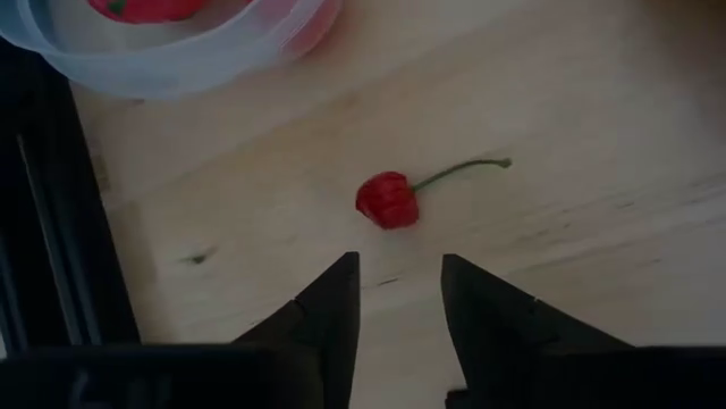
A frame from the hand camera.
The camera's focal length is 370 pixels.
<question>To get the tupperware out of the picture by the shortest sideways route, do I slide it right or left?</question>
<answer>left</answer>
<question>Would pushing the tupperware away from the cherry located at 387,199 send it rightward in this image?</question>
<answer>no</answer>
